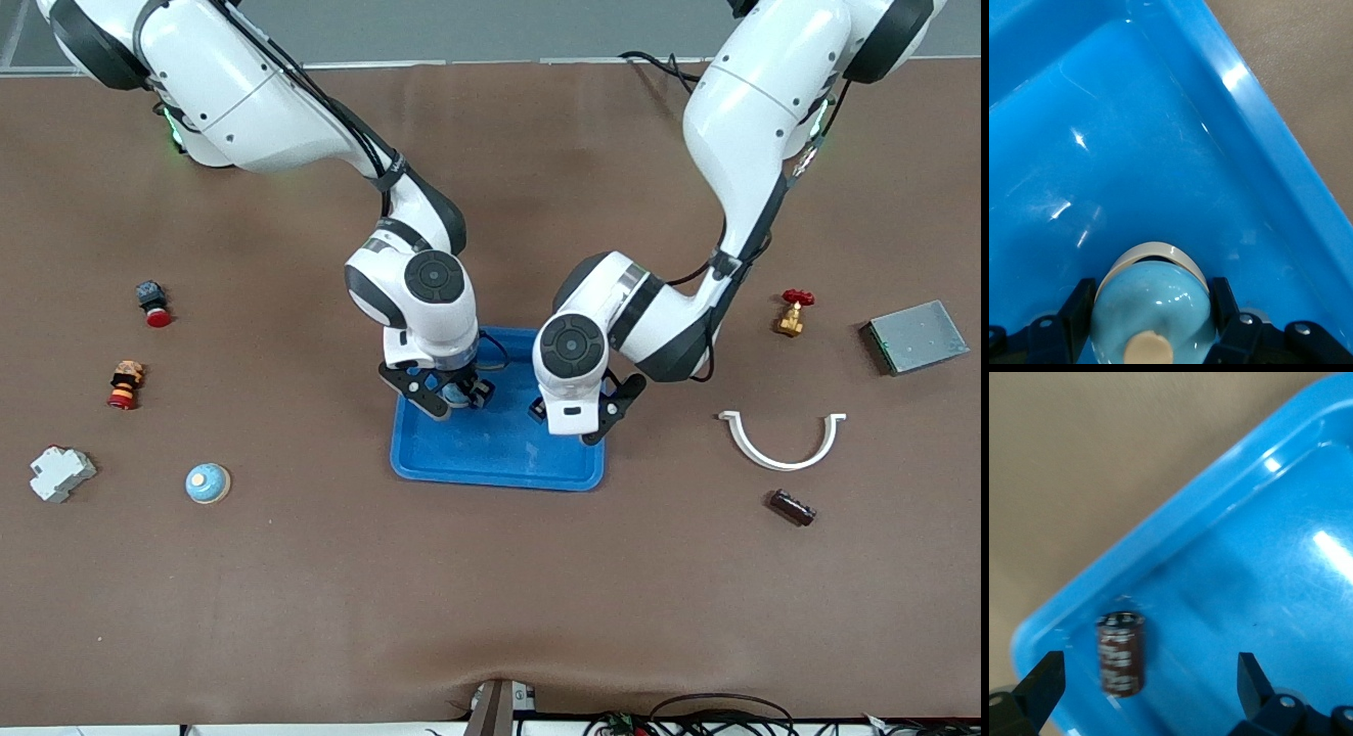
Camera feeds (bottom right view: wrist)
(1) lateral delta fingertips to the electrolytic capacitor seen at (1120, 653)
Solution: left 1.8 centimetres
